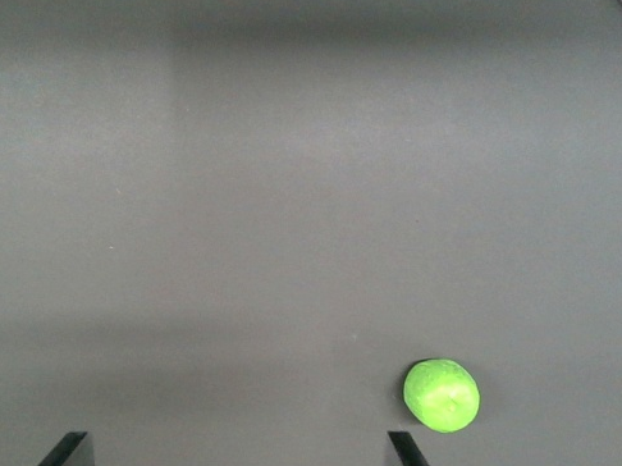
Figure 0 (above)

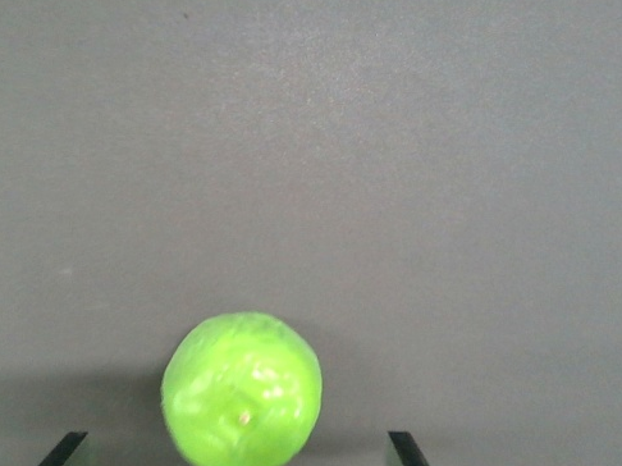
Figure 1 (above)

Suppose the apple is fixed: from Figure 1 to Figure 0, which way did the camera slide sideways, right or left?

left

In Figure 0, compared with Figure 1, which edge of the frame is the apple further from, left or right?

left

